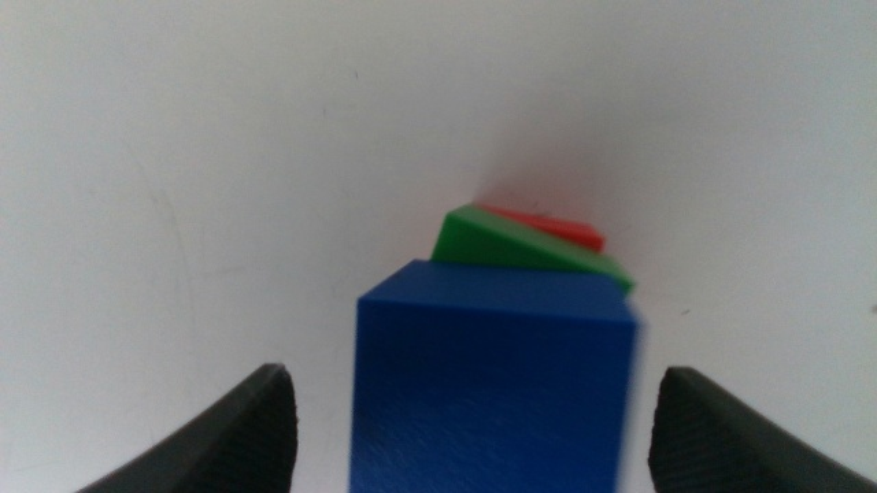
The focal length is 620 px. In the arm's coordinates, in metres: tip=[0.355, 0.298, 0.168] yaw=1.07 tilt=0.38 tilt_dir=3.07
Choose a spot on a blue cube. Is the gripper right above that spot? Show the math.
Blue cube: at (493, 384)
Spot straight below the gripper: (477, 395)
Error right in the picture ≈ 0.004 m
Error up in the picture ≈ 0.002 m
Picture right, in the arm's axes = (cos(yaw), sin(yaw)) = (cos(1.07), sin(1.07)) = (0.480, 0.877)
Picture up, in the arm's axes = (-sin(yaw), cos(yaw)) = (-0.877, 0.480)
Move = error right × picture right + error up × picture up = 0.004 × (0.480, 0.877) + 0.002 × (-0.877, 0.480) = (0.000, 0.004) m
Goal = tip + move = (0.355, 0.298) + (0.000, 0.004) = (0.355, 0.302) m
Length of the move = √(0.000² + 0.004²) = 0.004 m
Lined up (within 0.02 m)? 0.004 < 0.02, so yes
